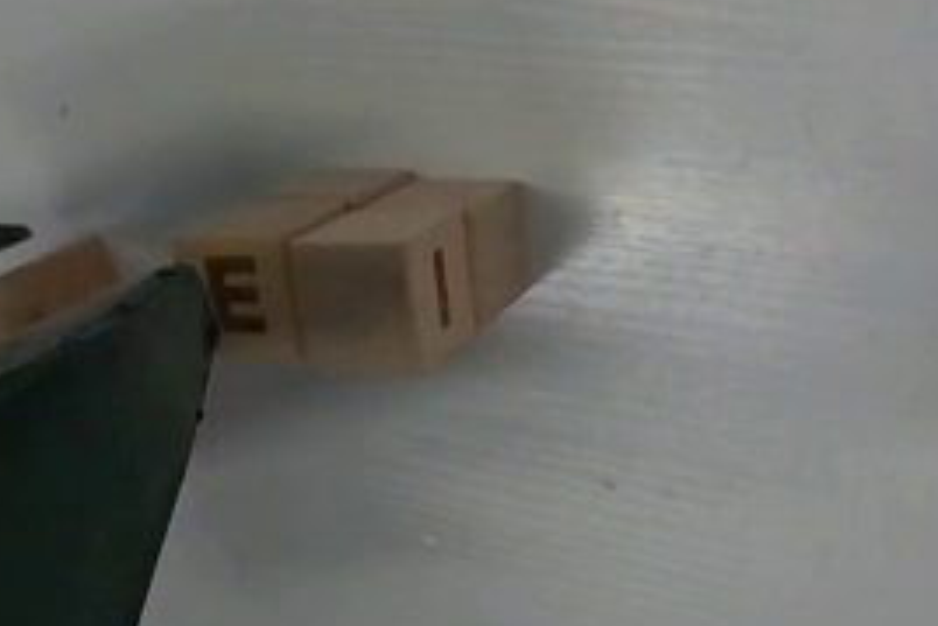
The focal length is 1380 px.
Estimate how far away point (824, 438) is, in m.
0.337
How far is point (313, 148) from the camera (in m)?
0.364
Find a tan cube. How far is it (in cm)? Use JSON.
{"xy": [386, 306], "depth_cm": 29.8}
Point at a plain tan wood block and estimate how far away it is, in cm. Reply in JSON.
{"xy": [239, 246], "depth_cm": 30.7}
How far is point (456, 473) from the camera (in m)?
0.371
